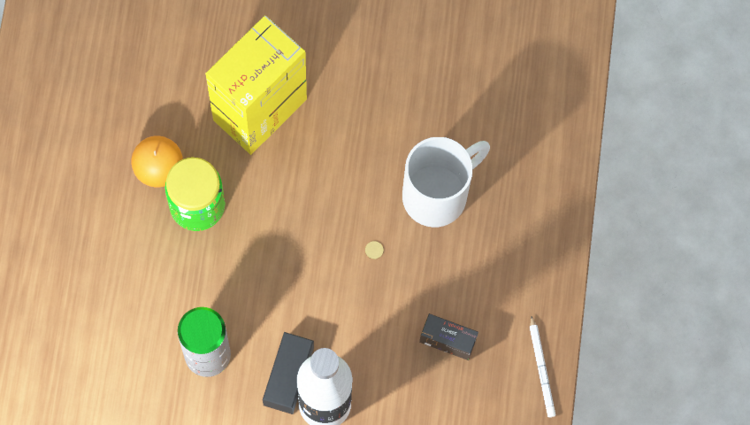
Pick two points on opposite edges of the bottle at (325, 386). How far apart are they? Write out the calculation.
Real size ≈ 5.8 cm
Edges: (297, 386), (351, 386)
Size in the image = 351 - 297 = 54 px
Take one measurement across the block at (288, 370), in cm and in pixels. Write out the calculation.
Real size ≈ 8.6 cm
Edges: (276, 409), (299, 337)
Size in the image = √((299 - 276)² + (409 - 337)²) = 76 px
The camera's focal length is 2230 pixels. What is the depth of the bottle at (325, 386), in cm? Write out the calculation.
Distance from the camera = focal length · real size / size in the image = 2230 · 5.8 / 54 = 239.5 cm
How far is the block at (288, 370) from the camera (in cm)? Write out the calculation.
Distance from the camera = focal length · real size / size in the image = 2230 · 8.6 / 76 = 252.3 cm
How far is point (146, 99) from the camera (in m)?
2.65
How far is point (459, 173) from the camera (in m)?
2.61
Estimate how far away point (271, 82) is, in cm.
248.3
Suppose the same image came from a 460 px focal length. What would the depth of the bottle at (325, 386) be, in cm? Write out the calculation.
Distance from the camera = focal length · real size / size in the image = 460 · 5.8 / 54 = 49.4 cm
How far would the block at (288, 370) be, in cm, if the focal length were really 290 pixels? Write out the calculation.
Distance from the camera = focal length · real size / size in the image = 290 · 8.6 / 76 = 32.8 cm
